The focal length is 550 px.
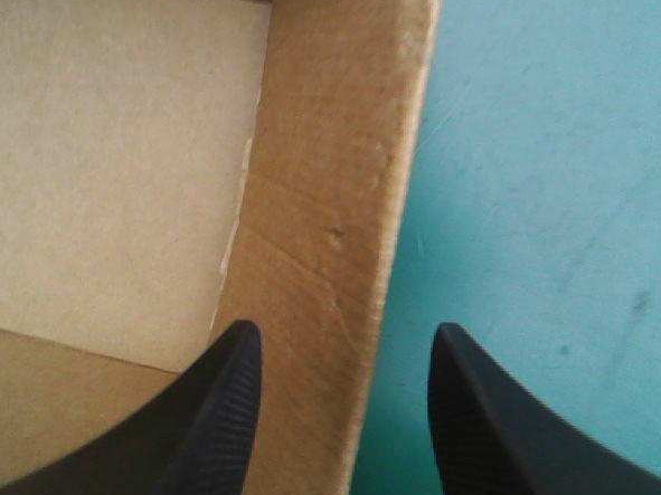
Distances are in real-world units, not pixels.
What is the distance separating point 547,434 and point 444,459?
0.034 m

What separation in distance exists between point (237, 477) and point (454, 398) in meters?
0.042

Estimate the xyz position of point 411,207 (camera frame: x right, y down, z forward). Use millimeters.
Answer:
(36, -18, 243)

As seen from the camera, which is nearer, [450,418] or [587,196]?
[450,418]

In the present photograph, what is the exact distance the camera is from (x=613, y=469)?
7.0cm

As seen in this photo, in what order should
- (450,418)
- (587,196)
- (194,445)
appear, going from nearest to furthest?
(194,445) → (450,418) → (587,196)

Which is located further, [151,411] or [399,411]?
[399,411]

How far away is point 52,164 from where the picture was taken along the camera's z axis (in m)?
0.253

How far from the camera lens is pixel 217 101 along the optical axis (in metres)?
0.241

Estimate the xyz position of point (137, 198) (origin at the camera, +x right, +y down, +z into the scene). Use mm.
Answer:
(-87, -22, 249)

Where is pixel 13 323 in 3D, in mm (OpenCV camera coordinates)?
(-146, 35, 262)

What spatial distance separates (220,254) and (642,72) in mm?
195

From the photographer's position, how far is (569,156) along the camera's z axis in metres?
0.233

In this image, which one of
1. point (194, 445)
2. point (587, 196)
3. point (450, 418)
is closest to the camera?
point (194, 445)

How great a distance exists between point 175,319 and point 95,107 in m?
0.101

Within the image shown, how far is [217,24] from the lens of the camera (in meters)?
0.237

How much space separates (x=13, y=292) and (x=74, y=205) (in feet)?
0.165

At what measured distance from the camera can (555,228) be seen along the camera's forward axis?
23.6 cm

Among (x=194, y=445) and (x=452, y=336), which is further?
(x=452, y=336)

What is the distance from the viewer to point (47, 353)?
9.86 inches

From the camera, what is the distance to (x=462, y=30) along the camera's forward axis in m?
0.235

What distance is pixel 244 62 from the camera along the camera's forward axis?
237 mm
